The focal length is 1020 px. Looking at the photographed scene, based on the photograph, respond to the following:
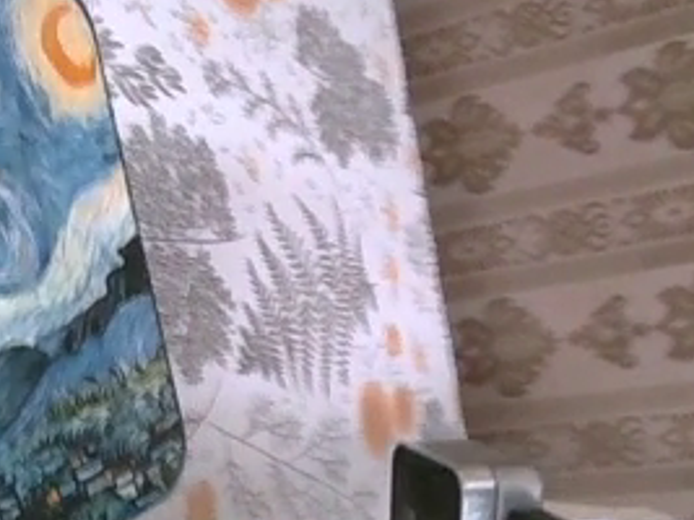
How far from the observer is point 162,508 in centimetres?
36.0

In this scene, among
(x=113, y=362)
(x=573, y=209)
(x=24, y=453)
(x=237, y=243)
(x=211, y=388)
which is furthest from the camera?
(x=573, y=209)

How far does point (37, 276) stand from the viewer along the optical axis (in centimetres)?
21.2

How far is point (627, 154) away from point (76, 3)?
0.494 m

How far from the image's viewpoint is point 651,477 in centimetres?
66.3

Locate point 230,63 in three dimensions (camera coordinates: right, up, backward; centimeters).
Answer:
(-5.5, 9.0, -46.7)

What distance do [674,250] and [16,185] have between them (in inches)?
20.68

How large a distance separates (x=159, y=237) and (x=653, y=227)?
0.382 meters

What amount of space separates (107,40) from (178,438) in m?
0.189

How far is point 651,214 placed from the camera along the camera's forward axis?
2.180 ft

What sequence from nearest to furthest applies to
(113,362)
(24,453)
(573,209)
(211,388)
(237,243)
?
(24,453), (113,362), (211,388), (237,243), (573,209)

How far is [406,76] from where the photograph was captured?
73.2cm

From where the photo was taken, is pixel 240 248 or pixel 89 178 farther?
pixel 240 248

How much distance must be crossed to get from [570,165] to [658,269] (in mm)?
88

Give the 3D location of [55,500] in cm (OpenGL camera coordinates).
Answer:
(-6.1, -5.0, -20.6)

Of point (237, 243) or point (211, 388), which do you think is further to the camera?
point (237, 243)

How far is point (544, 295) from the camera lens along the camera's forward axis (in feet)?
2.269

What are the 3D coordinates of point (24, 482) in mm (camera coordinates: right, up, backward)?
(-65, -45, -199)

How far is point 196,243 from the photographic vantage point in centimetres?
41.2

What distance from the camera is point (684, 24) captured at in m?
0.657

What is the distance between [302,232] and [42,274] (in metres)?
0.292

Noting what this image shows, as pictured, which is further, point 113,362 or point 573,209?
point 573,209

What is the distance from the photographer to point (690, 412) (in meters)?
0.654
